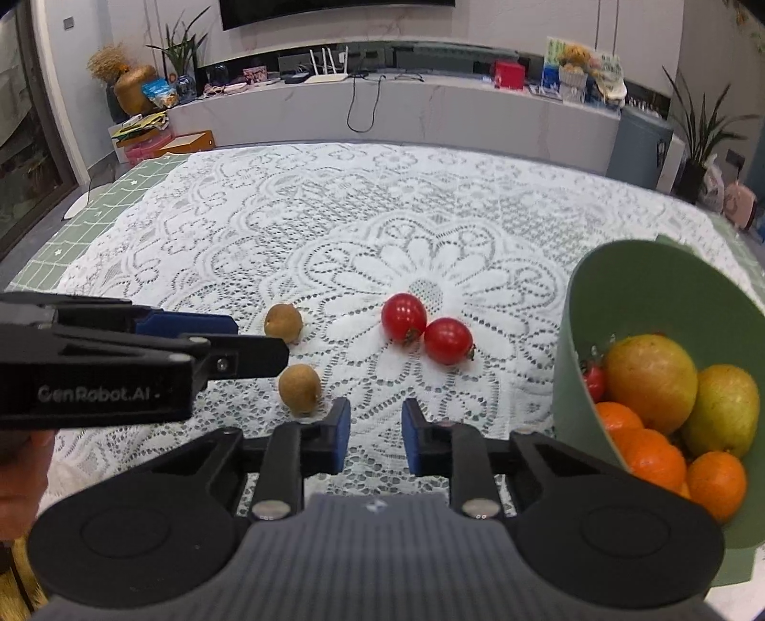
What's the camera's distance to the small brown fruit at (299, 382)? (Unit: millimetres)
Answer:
The small brown fruit at (299, 382) sits about 199 millimetres away.
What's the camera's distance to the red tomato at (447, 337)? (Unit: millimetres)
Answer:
The red tomato at (447, 337) sits about 217 millimetres away.
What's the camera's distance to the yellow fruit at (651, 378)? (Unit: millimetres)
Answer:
The yellow fruit at (651, 378) sits about 150 millimetres away.
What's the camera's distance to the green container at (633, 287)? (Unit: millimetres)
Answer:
The green container at (633, 287) sits about 196 millimetres away.
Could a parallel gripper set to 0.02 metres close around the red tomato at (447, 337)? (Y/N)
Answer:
N
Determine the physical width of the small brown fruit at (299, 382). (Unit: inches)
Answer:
Around 1.0 inches across.
